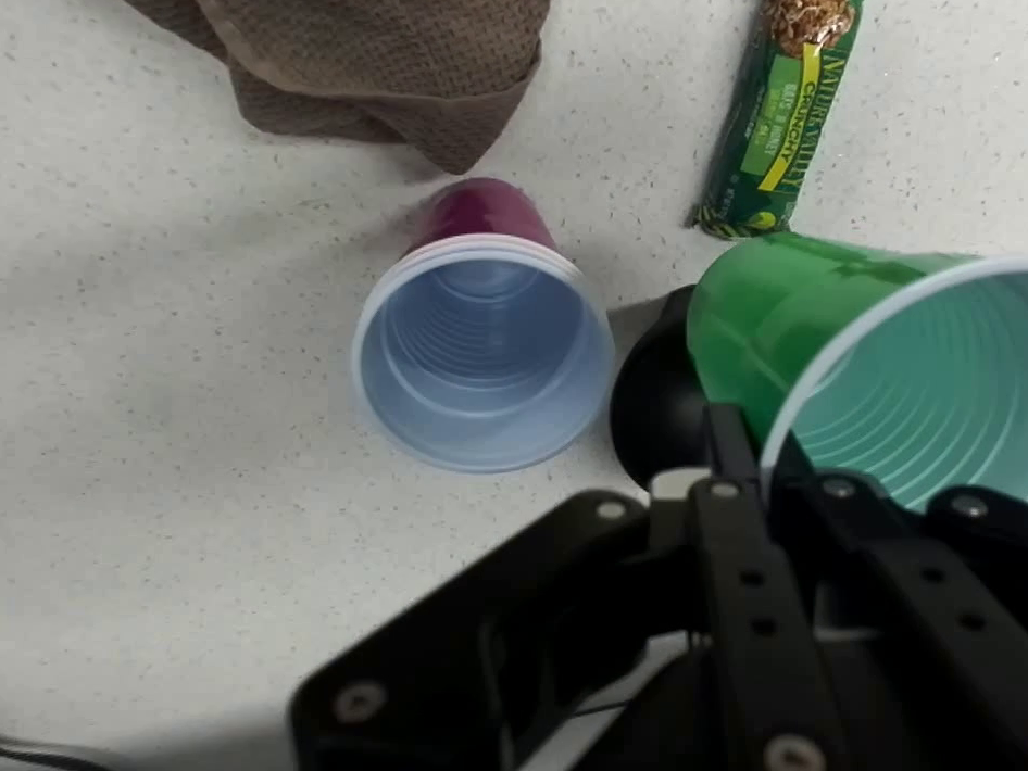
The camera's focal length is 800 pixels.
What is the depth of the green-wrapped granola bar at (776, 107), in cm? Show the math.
Real size ~ 4.2 cm
Opposite edges: (735, 93), (823, 123)
Size in pixels = sqrt((823 - 735)**2 + (123 - 93)**2) = 93 px
Distance from the camera = focal length * real size / size in pixels = 800 * 4.2 / 93 = 36.1 cm
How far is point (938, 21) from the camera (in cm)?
36.7
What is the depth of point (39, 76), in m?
0.337
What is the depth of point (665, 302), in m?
0.428
